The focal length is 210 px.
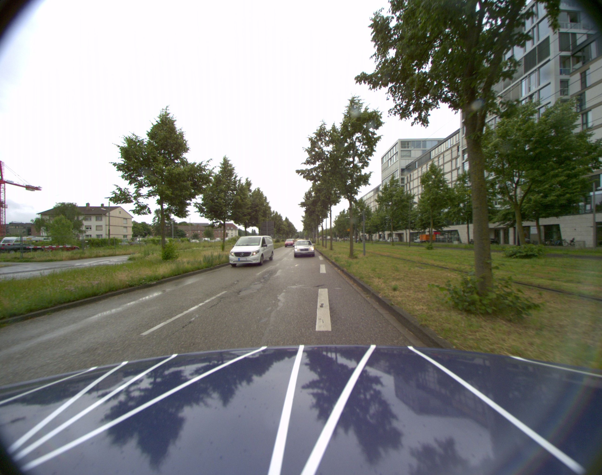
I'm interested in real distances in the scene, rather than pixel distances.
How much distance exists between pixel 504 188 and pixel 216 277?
795 inches

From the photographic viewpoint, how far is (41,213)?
61779mm

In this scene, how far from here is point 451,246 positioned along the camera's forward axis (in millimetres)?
33298

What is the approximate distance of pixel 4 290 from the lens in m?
6.30

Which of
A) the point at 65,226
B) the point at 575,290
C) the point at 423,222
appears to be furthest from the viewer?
the point at 423,222

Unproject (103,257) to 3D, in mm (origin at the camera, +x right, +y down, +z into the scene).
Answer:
(-18083, 1565, 19198)

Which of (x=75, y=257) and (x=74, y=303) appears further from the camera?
(x=75, y=257)

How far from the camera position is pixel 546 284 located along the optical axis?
23.0ft

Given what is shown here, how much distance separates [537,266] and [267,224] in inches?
1312

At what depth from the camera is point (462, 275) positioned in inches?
346

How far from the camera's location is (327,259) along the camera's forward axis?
1552 cm

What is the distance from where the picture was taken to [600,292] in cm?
590

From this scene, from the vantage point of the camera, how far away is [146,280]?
759 cm

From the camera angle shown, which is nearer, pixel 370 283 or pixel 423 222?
pixel 370 283

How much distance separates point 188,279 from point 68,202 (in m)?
73.7

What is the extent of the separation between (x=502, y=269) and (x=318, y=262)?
32.5 feet

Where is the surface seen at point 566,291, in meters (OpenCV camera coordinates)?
(7.54, 1.47, 6.02)

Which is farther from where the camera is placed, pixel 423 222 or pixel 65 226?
pixel 423 222

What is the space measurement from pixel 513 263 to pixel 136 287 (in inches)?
775

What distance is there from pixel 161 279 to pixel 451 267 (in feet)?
44.7

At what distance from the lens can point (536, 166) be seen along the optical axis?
1303 cm

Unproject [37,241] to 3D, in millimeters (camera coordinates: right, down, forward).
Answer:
(-50467, 239, 40245)

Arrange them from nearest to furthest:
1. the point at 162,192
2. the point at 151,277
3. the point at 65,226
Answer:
the point at 151,277, the point at 162,192, the point at 65,226
